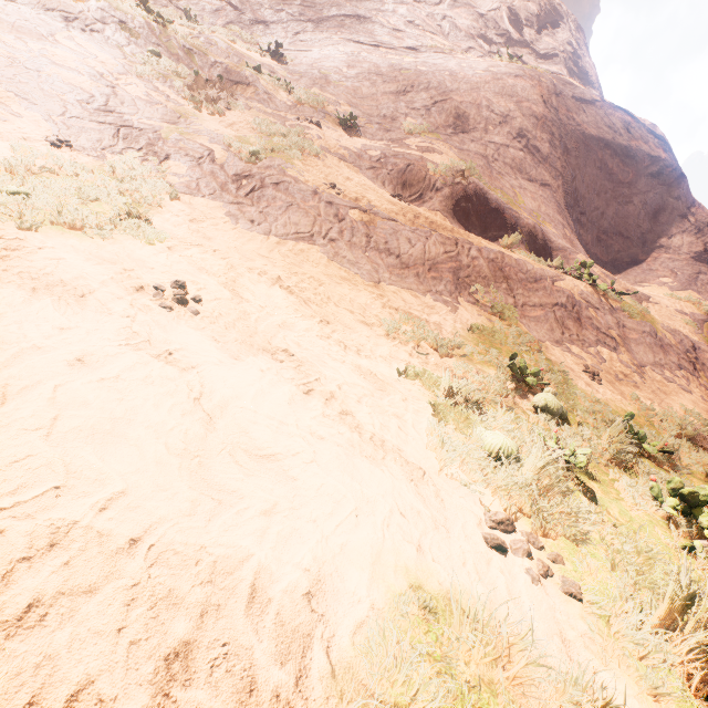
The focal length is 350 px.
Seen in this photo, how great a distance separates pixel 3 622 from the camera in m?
1.09

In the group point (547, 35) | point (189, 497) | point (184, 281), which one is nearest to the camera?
point (189, 497)

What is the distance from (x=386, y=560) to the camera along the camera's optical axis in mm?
1816

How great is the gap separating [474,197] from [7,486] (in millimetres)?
10583

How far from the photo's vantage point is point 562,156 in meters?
14.5

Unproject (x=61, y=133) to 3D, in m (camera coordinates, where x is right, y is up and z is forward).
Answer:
(-5.24, 3.95, 6.34)

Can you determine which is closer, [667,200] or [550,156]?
[550,156]

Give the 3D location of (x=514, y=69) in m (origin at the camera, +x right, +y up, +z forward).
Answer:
(7.16, 12.67, 15.75)

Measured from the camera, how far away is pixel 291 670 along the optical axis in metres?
1.28

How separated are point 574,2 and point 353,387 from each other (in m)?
96.3

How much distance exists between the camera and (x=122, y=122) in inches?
276

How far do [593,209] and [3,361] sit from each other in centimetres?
1930

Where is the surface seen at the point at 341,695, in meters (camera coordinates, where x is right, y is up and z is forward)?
(-0.05, -1.21, 1.25)

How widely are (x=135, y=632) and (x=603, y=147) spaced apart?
2116 centimetres

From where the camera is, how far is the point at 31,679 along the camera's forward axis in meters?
1.02

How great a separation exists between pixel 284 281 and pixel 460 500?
3782mm

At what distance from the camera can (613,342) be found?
25.9 feet

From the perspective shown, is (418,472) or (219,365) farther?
(219,365)

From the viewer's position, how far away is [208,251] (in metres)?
4.90

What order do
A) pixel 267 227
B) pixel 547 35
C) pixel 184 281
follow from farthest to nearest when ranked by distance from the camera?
pixel 547 35 → pixel 267 227 → pixel 184 281

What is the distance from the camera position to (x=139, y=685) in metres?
1.10

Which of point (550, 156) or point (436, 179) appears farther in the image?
point (550, 156)

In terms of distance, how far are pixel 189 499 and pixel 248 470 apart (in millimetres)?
359
